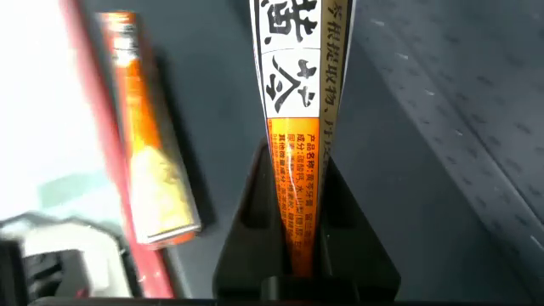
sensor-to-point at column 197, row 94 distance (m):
0.288
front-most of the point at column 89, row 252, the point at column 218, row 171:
point at column 218, row 171
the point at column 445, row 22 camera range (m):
0.256
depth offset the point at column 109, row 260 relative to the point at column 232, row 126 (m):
0.572
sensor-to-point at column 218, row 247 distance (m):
0.228
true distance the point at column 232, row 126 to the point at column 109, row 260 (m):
0.812
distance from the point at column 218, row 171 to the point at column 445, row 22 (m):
0.251
